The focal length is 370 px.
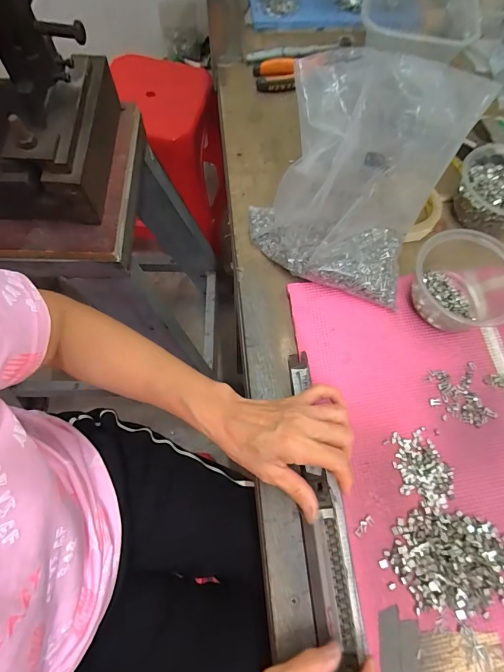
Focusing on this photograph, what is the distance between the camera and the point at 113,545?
0.410m

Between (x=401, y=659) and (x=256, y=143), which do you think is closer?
(x=401, y=659)

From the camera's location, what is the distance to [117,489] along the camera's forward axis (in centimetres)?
46.3

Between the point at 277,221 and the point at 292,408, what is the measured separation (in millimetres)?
239

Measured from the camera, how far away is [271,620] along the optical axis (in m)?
0.323

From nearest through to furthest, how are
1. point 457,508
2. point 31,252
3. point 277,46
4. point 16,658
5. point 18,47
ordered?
point 16,658
point 457,508
point 18,47
point 31,252
point 277,46

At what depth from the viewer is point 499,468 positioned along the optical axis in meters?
0.368

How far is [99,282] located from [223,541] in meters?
0.431

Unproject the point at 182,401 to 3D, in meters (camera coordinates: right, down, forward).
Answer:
(-0.066, 0.063, 0.347)

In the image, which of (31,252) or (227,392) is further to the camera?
(31,252)

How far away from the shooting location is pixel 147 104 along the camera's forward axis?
3.137 feet

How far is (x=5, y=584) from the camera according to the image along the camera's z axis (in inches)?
9.39

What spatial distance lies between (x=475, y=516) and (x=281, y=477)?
197mm

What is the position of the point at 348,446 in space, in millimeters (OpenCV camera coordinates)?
(88, 101, 329)

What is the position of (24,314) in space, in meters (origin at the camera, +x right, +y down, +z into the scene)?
(-0.182, -0.017, 0.297)

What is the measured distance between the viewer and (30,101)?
1.406 feet

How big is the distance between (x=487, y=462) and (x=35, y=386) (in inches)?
37.69

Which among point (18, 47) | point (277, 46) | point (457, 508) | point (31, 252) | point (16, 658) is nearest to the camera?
point (16, 658)

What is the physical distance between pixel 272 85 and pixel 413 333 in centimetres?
43.2

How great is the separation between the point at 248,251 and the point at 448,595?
0.415m

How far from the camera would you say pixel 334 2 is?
67.5 centimetres

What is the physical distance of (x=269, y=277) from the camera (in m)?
0.464

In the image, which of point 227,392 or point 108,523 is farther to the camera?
point 108,523
